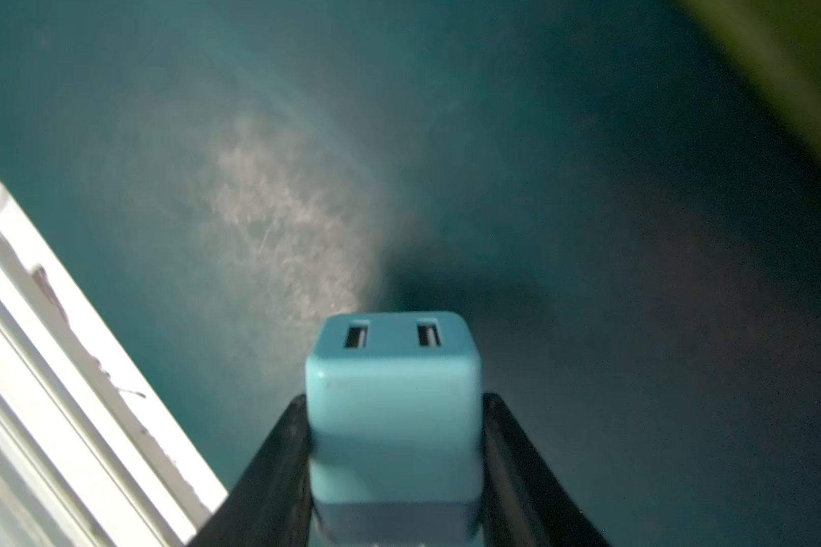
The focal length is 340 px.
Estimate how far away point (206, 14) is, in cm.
11.8
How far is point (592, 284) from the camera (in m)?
0.119
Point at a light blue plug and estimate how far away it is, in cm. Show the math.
Pixel: (391, 367)
Edges: (310, 430), (481, 426)
Apparent size = √((481 − 310)² + (430 − 426)²) = 171 px
Actual size ≈ 3.9 cm
Distance = focal length × actual size / apparent size = 340 × 3.9 / 171 = 7.8 cm
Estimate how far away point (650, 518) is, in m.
0.130
